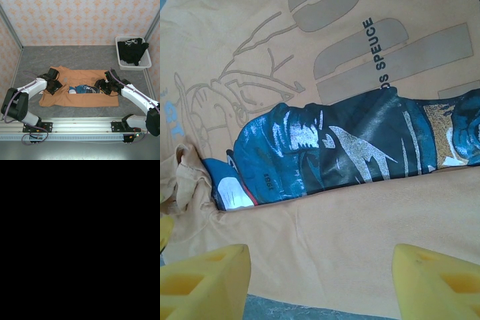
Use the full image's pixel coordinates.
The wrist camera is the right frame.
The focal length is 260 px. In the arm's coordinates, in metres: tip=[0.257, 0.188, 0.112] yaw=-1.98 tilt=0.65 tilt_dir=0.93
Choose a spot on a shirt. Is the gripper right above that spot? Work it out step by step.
Shirt: pixel (370, 233)
Where the gripper would land: (410, 176)
Gap right in the image: about -0.023 m
Gap up in the image: about -0.052 m
Image right, in the arm's axes = (cos(yaw), sin(yaw)) = (cos(-1.98), sin(-1.98)) = (-0.398, -0.917)
Image up, in the arm's axes = (-sin(yaw), cos(yaw)) = (0.917, -0.398)
Move = gap right * image right + gap up * image up = -0.023 * (-0.398, -0.917) + (-0.052) * (0.917, -0.398) = (-0.039, 0.042) m
New position = tip + move = (0.257, 0.188) + (-0.039, 0.042) = (0.218, 0.230) m
Length of the move = sqrt((-0.039)^2 + 0.042^2) = 0.057 m
Lined up (within 0.02 m)? 0.057 >= 0.02, so no
